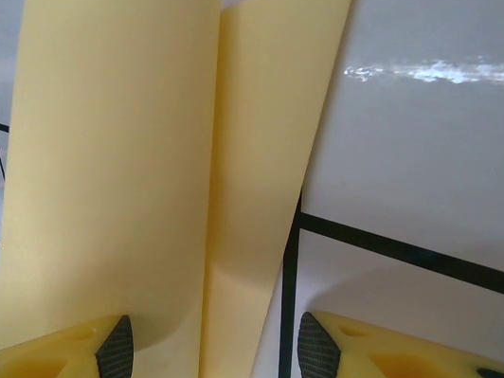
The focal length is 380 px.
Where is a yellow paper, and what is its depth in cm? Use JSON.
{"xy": [107, 185], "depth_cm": 8.4}
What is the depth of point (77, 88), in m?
0.079
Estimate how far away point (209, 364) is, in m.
0.128
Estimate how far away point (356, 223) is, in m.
0.076
